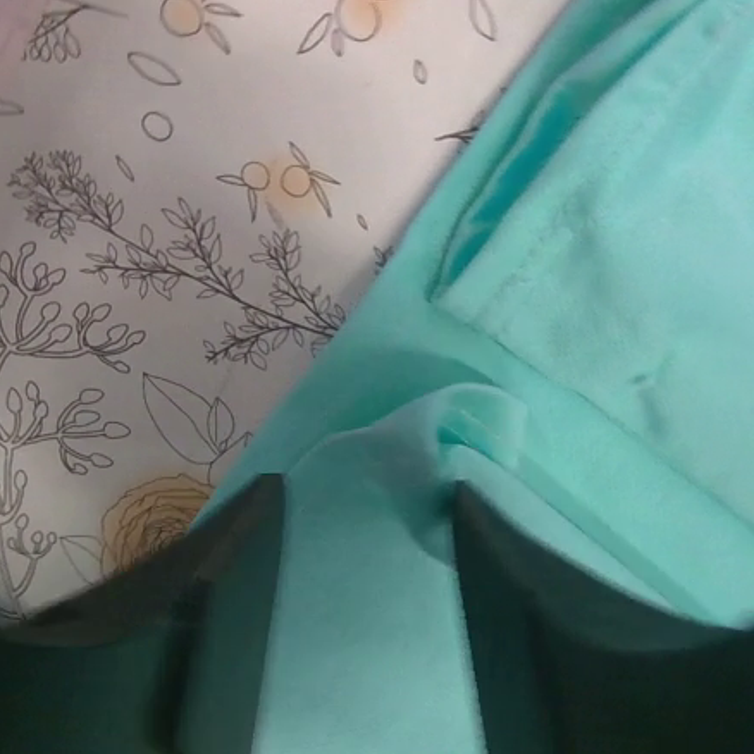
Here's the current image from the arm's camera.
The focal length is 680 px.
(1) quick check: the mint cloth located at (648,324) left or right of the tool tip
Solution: Right, I think.
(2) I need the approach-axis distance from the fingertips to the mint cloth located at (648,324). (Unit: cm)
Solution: 3.1 centimeters.
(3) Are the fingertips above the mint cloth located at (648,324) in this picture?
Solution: No.
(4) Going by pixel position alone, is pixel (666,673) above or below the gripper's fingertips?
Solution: Pixel (666,673) appears below the gripper's fingertips in the picture.
